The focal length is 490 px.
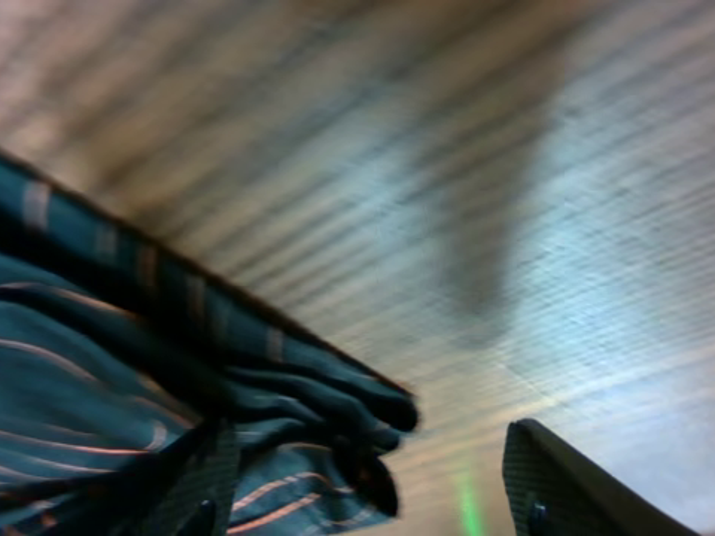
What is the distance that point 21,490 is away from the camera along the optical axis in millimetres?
150

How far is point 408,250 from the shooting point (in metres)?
0.080

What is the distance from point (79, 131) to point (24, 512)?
0.486 ft

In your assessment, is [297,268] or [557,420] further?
[557,420]

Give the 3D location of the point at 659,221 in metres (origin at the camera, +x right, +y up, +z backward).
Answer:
(0.048, 0.007, -0.074)

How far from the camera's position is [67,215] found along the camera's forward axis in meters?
0.072

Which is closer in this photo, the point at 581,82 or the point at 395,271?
the point at 581,82

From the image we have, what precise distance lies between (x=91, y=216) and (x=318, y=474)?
3.20 inches

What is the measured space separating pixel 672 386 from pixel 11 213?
5.50 inches

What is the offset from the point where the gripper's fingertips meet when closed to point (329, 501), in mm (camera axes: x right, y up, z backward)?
(-9, -27, -32)

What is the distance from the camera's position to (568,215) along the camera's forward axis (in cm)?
7.4

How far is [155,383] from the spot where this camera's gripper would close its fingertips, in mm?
43

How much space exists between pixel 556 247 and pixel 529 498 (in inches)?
1.67

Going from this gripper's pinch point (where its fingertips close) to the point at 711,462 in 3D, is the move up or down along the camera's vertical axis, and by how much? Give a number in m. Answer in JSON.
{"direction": "down", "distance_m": 0.029}

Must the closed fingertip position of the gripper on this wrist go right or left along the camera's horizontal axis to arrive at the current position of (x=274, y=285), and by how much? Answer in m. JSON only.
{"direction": "left", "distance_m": 0.017}

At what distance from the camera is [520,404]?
12.2cm

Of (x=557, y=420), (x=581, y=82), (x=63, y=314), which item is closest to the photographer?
(x=581, y=82)

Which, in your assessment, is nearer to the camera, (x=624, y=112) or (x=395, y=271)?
(x=624, y=112)

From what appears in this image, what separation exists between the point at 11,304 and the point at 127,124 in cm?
3.7

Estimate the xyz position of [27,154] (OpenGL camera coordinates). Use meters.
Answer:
(-0.045, 0.015, -0.066)

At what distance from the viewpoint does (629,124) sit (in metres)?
0.062

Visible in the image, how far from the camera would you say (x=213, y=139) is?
0.211 feet

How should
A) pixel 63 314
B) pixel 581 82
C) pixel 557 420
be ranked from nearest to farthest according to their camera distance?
pixel 581 82 → pixel 63 314 → pixel 557 420

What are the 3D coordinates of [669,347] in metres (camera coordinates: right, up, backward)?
(0.067, -0.017, -0.102)

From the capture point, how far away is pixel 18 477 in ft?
0.467

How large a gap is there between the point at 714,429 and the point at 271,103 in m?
0.150

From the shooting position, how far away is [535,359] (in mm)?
106
